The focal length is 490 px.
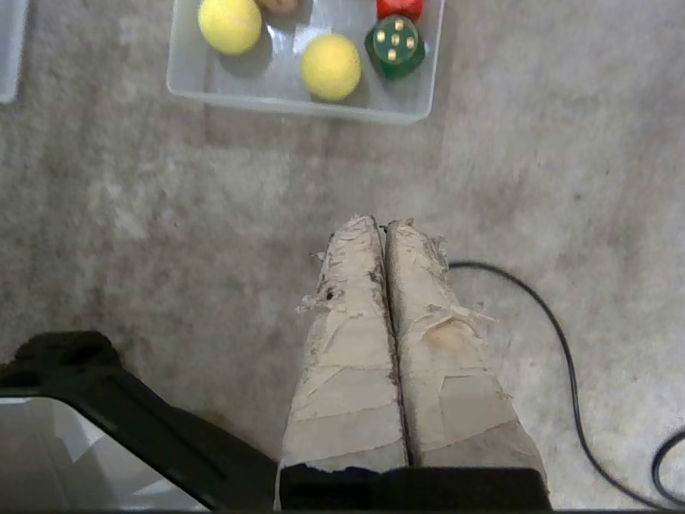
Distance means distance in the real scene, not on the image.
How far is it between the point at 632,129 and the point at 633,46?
8.9cm

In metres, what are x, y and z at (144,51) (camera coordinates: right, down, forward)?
(-0.229, -0.238, 0.564)

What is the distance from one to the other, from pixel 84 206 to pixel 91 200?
1.1 cm

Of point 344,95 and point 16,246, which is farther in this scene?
point 16,246

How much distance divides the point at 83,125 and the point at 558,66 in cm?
54.7

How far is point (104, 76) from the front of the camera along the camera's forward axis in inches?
22.37

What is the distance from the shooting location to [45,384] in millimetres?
339

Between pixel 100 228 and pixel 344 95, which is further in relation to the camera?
pixel 100 228

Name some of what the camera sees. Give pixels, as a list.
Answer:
- clear box (308, 109)

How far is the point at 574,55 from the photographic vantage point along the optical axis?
539mm

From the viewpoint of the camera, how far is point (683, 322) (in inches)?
21.64

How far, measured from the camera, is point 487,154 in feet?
1.798

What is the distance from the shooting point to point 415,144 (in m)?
0.552

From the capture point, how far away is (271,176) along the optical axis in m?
0.564

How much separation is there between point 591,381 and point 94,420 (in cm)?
50.9

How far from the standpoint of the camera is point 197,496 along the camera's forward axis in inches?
13.59

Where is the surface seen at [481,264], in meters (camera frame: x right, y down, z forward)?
(0.156, 0.009, 0.552)
